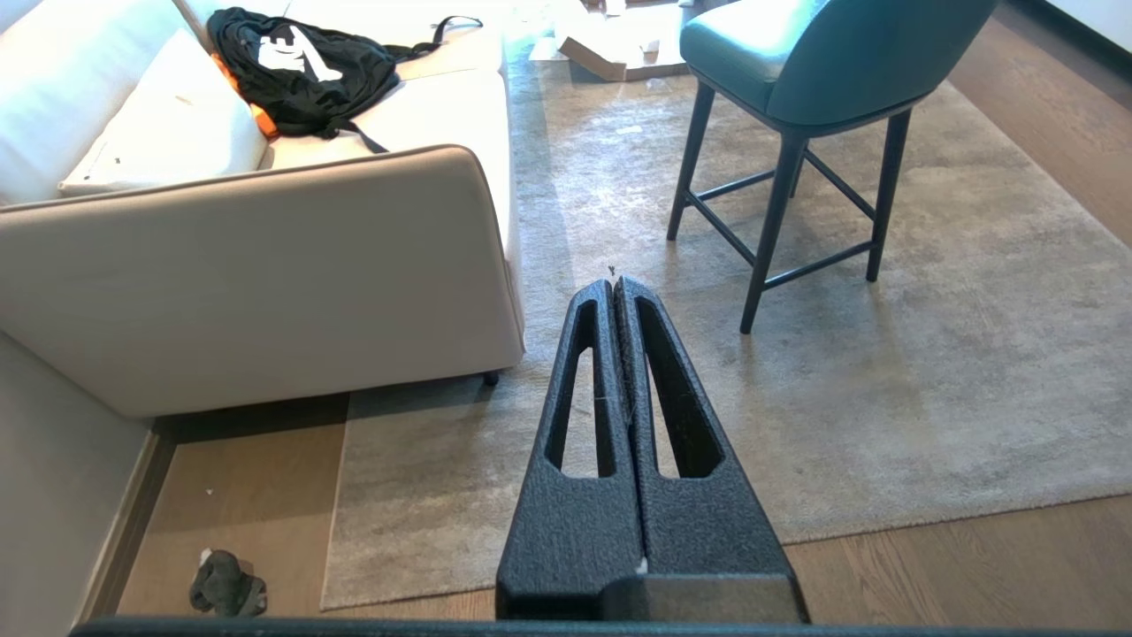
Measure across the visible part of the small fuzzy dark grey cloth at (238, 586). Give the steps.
True size: about 12.9 cm
Opposite edges: (195, 577), (266, 593)
Size in the image = sqrt((266 - 195)^2 + (593 - 577)^2) = 73 px
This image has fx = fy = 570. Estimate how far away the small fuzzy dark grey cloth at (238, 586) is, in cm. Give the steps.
Distance = focal length * true size / size in the image = 570 * 12.9 / 73 = 100.7 cm
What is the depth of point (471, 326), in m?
1.066
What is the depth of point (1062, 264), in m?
1.425
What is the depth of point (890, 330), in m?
1.335
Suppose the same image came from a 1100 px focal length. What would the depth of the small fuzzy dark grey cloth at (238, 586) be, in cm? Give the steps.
Distance = focal length * true size / size in the image = 1100 * 12.9 / 73 = 194.4 cm
